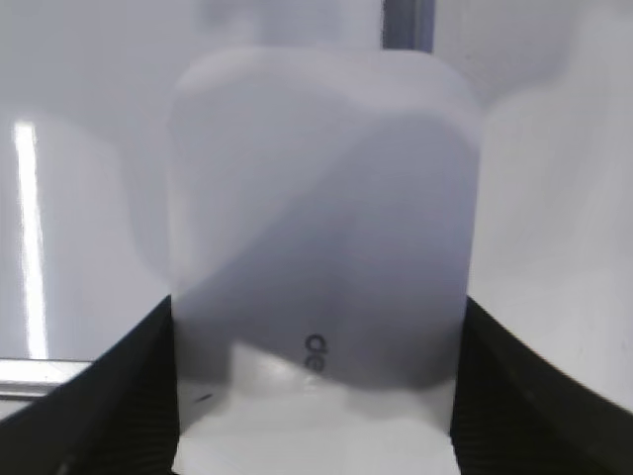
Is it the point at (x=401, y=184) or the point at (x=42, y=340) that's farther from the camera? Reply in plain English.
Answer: Depth comparison of the point at (x=401, y=184) and the point at (x=42, y=340): the farther is the point at (x=42, y=340).
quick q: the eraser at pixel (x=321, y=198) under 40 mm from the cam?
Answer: No
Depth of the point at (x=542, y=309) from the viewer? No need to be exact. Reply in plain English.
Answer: Seen from the camera, the point at (x=542, y=309) lies at a depth of 210 mm.
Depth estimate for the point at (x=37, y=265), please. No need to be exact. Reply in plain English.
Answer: From the lens, the point at (x=37, y=265) is about 214 mm away.
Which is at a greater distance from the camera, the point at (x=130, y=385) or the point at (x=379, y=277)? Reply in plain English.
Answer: Between the point at (x=130, y=385) and the point at (x=379, y=277), the one lying at greater depth is the point at (x=379, y=277).
